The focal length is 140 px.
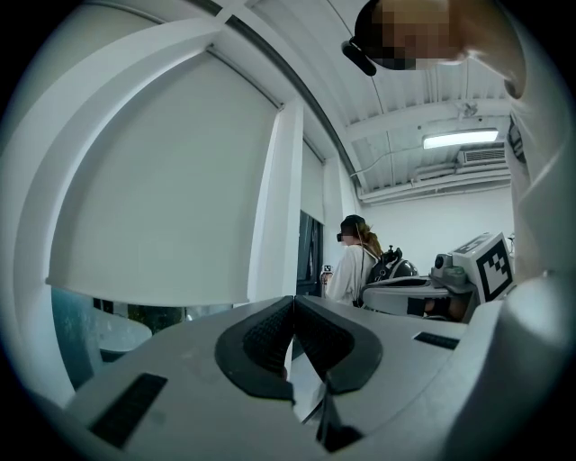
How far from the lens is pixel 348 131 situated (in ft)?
4.300

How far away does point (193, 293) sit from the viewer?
392 millimetres

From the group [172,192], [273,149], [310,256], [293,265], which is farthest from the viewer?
[310,256]

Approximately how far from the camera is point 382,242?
7.155 feet

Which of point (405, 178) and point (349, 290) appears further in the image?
point (405, 178)

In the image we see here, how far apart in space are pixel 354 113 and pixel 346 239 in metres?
1.439

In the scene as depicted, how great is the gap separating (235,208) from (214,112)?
502 mm

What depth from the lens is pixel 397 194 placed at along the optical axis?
1.939m

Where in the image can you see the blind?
[162, 198]

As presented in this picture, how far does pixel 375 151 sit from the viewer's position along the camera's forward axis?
1602mm

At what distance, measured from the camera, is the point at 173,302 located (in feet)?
1.078

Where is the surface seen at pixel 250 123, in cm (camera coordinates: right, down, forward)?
(-23.3, -64.2, 67.9)

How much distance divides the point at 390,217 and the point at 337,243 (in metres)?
1.810

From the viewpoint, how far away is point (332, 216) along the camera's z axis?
1267 millimetres

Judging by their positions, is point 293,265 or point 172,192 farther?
point 293,265

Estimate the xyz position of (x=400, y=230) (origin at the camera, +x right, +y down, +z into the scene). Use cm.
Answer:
(198.4, 1.6, 204.0)

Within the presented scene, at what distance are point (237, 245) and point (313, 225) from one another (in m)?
0.884

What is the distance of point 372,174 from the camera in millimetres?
2067
